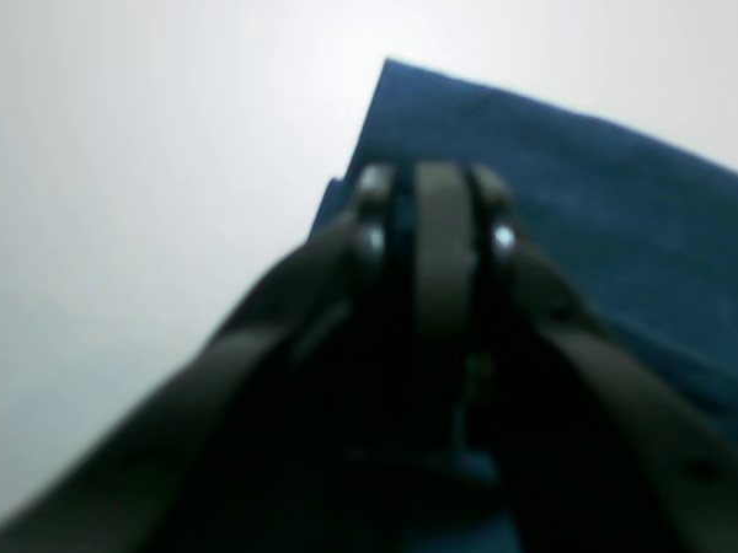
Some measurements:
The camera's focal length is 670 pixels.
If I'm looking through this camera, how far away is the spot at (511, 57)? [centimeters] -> Around 18.6 centimeters
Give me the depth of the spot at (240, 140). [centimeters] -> Around 17.6 centimeters
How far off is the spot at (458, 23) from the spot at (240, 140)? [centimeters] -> Around 7.0 centimeters
